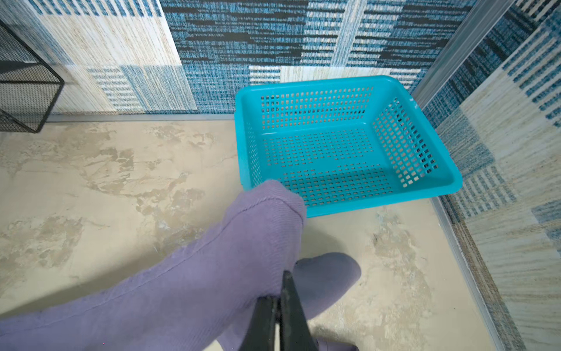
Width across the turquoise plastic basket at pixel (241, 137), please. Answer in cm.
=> 36.1cm
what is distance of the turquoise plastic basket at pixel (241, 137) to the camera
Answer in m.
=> 0.336m
